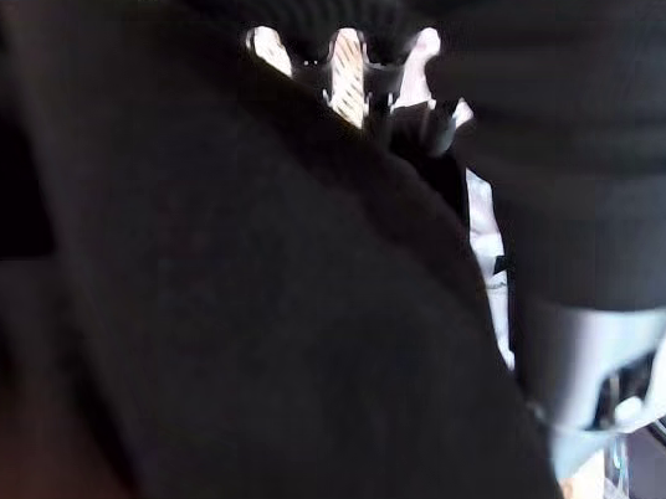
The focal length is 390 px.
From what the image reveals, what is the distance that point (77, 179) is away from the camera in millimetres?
65

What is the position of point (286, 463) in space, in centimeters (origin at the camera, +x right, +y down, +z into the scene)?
(-0.7, 3.2, 5.6)

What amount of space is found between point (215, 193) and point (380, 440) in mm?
50

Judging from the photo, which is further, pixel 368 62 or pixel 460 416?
pixel 368 62

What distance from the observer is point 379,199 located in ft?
0.264

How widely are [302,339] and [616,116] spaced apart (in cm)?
5.4

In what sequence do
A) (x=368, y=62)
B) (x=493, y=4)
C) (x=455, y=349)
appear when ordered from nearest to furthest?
(x=493, y=4) < (x=455, y=349) < (x=368, y=62)

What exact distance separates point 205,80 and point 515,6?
0.170 feet

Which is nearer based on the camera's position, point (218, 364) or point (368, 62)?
point (218, 364)

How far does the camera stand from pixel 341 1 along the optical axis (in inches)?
2.71

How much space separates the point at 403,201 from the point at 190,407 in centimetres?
5.6

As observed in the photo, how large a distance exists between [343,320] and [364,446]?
0.067 feet

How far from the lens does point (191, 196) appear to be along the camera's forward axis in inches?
2.65

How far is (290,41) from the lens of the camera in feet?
0.277

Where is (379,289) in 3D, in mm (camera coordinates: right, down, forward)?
(9, 8, 73)

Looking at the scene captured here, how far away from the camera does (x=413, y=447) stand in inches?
2.42

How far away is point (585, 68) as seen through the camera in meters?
0.050

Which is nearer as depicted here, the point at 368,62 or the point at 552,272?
the point at 552,272

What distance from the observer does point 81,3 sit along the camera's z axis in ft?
0.230

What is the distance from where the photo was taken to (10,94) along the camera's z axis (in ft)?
0.269

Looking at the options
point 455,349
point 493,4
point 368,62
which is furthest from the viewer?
point 368,62

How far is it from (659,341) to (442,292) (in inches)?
1.51

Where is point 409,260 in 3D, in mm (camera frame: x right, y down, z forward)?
(15, 2, 77)
